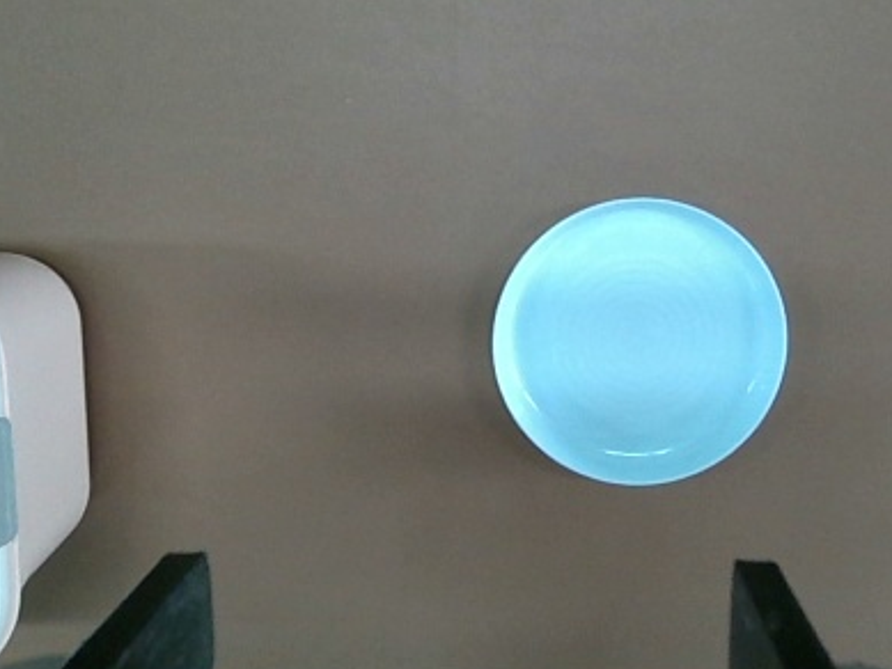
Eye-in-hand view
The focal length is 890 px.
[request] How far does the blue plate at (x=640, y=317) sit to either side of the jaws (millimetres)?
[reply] Around 81 mm right.
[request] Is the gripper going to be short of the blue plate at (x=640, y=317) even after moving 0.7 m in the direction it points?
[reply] No
